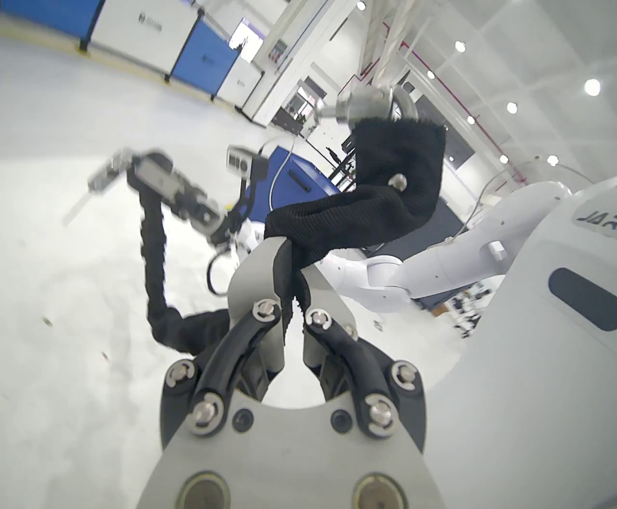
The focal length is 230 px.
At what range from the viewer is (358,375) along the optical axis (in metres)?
0.070

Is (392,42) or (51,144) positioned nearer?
(51,144)

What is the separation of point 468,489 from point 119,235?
1.964 feet

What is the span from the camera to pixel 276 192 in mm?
1159

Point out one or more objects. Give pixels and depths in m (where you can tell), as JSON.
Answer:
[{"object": "black knit fabric", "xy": [337, 217]}, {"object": "thin pale key", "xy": [74, 212], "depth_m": 0.394}]

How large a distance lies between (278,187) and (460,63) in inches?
281.85

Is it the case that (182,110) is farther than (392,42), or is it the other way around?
(392,42)

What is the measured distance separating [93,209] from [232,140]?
396.9 centimetres

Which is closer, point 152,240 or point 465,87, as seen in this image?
point 152,240

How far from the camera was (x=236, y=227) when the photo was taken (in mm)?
359

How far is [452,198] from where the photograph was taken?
257.83 inches

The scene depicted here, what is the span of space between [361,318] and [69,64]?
3864 millimetres

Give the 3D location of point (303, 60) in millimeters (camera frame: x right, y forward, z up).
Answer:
(197, 5168, 4606)

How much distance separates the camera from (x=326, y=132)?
247.41 inches

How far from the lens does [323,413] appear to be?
0.210 feet

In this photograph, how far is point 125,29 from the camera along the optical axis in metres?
2.507

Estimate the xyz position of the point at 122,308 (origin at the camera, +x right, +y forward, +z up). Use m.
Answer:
(-0.264, 0.342, -0.077)

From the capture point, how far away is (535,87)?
4.098 metres
